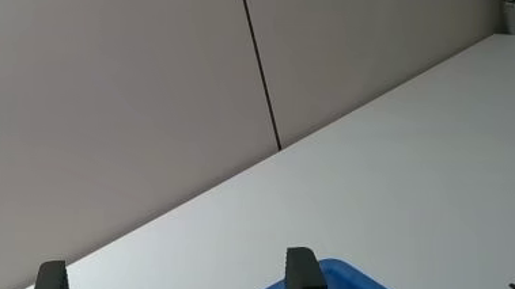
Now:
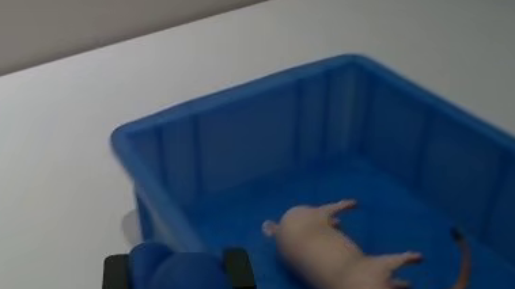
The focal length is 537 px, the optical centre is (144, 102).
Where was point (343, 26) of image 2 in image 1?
[326, 194]
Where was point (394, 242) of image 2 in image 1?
out of view
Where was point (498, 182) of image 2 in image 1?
out of view
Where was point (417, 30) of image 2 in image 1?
[398, 187]
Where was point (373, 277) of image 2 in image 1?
out of view
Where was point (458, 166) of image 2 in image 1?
out of view
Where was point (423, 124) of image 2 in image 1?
out of view
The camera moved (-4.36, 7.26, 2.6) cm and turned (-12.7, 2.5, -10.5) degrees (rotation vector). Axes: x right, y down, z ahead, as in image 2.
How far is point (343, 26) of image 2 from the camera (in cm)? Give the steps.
In image 1: (326, 194)
Lens distortion: small
With the camera's turn undone = (326, 194) rotated by (12.7, -2.5, 10.5) degrees = (289, 103)
Parallax in y = 103 − 26 = 77 px
Pixels from centre = 103 − 102 = 1 px
Depth = (focal length × move down − pixels from centre × move ahead) / parallax = (537 × 7.26 − 1 × 2.6) / 77 = (3898.62 − 2.6) / 77 = 3896.02 / 77 = 50.6 cm
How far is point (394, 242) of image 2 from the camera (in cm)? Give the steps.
In image 1: out of view, so can't triangulate
Depth ≈ 29.4 cm
